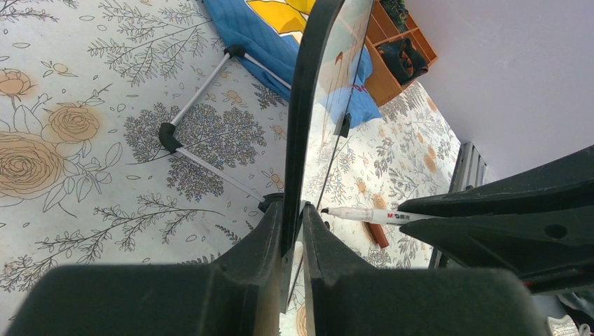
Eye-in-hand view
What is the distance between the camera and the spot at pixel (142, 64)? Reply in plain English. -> Measured from the camera, the spot at pixel (142, 64) is 253 millimetres away.
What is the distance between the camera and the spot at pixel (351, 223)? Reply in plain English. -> Measured from the camera, the spot at pixel (351, 223) is 346 millimetres away.
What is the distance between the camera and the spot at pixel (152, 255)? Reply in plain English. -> Measured from the camera, the spot at pixel (152, 255) is 199 millimetres away.
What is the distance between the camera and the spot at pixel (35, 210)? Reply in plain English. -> Measured from the camera, the spot at pixel (35, 210) is 170 millimetres away.
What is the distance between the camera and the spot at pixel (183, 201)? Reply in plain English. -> Measured from the camera, the spot at pixel (183, 201) is 228 millimetres away.
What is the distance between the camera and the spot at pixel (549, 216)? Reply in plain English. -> Measured from the camera, the spot at pixel (549, 216) is 166 millimetres away.
